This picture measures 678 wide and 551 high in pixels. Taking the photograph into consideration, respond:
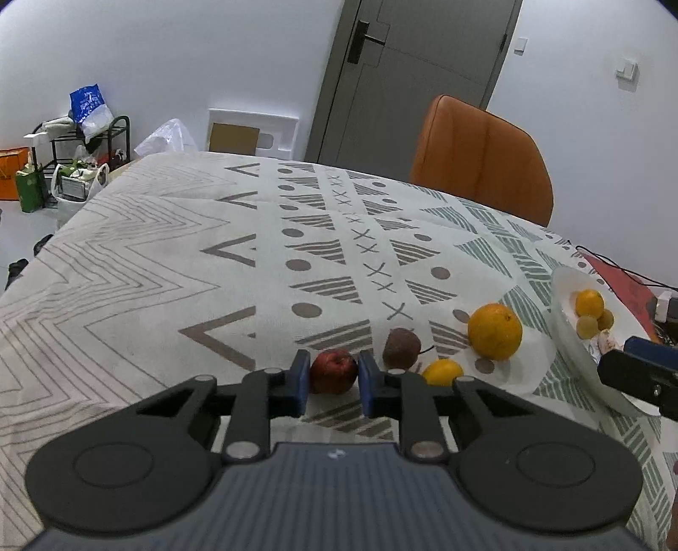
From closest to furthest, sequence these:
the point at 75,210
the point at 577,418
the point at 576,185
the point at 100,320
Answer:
the point at 100,320
the point at 577,418
the point at 576,185
the point at 75,210

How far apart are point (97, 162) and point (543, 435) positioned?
5.904 feet

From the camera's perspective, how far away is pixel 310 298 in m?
0.205

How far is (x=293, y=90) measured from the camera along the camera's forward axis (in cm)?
131.1

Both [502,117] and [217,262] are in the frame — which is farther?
[502,117]

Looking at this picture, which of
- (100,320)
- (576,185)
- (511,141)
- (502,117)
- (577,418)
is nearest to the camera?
(100,320)

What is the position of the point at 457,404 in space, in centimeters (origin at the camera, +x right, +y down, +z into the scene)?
(3.7, 3.7, 8.7)

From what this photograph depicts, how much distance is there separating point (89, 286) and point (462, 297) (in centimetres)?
28.6

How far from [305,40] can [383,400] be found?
1577mm

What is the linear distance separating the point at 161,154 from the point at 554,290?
477 millimetres

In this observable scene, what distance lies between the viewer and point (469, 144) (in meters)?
0.644

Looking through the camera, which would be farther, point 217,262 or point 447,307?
point 447,307

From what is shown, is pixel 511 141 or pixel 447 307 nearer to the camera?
pixel 447 307

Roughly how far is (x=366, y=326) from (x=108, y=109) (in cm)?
178.8

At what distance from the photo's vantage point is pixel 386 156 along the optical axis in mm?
1570

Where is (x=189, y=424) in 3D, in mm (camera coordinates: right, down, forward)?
(-36, 35, 66)

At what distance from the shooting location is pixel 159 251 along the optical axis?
8.13 inches

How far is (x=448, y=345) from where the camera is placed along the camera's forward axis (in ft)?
0.677

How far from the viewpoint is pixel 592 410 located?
0.606 feet

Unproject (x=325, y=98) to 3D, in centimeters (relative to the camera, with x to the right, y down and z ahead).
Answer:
(-5.3, -89.9, 135.1)

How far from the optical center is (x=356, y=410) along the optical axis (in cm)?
15.7

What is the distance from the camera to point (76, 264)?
172 millimetres

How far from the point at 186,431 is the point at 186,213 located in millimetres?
234
